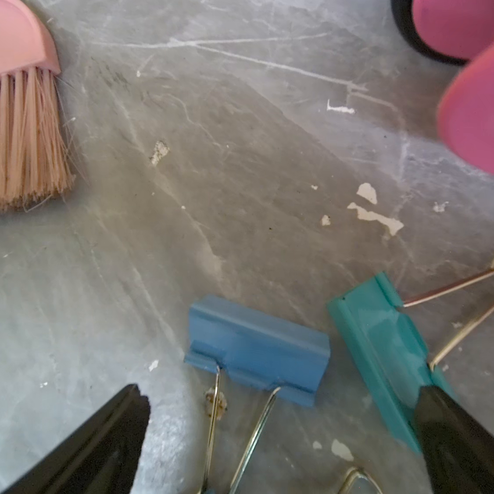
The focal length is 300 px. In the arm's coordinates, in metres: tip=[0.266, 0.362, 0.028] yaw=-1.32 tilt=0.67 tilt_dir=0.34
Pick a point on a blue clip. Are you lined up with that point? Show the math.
Blue clip: pixel (255, 365)
Going straight down, the gripper lands at: (279, 388)
Gap right in the image ≈ -0.008 m
Gap up in the image ≈ 0.008 m
Image right, in the arm's axes = (cos(yaw), sin(yaw)) = (cos(-1.32), sin(-1.32)) = (0.248, -0.969)
Image up, in the arm's axes = (-sin(yaw), cos(yaw)) = (0.969, 0.248)
Move = gap right × image right + gap up × image up = -0.008 × (0.248, -0.969) + 0.008 × (0.969, 0.248) = (0.006, 0.010) m
Goal = tip + move = (0.266, 0.362) + (0.006, 0.010) = (0.272, 0.372) m
Length of the move = √(0.006² + 0.010²) = 0.012 m
Lined up (within 0.02 m)? 0.012 < 0.02, so yes
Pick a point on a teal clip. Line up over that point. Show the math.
Teal clip: pixel (383, 341)
Going straight down, the gripper lands at: (279, 388)
Gap right in the image ≈ 0.038 m
Gap up in the image ≈ 0.017 m
Image right, in the arm's axes = (cos(yaw), sin(yaw)) = (cos(-1.32), sin(-1.32)) = (0.248, -0.969)
Image up, in the arm's axes = (-sin(yaw), cos(yaw)) = (0.969, 0.248)
Move = gap right × image right + gap up × image up = 0.038 × (0.248, -0.969) + 0.017 × (0.969, 0.248) = (0.026, -0.033) m
Goal = tip + move = (0.266, 0.362) + (0.026, -0.033) = (0.292, 0.329) m
Length of the move = √(0.026² + (-0.033)²) = 0.042 m
Lined up before the move (within 0.02 m)? 0.042 ≥ 0.02, so no
